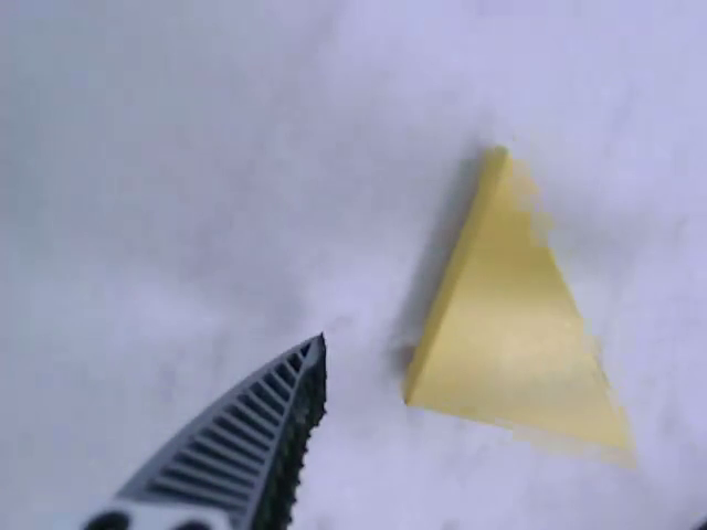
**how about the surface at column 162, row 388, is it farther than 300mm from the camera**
nope

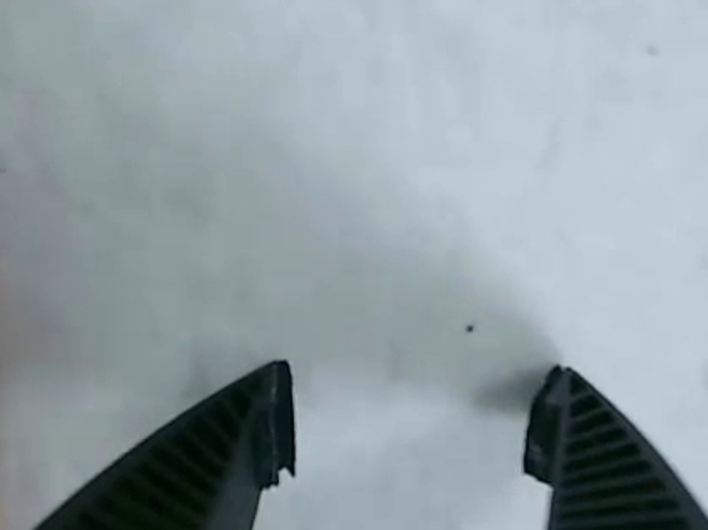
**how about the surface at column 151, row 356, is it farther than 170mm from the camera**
nope

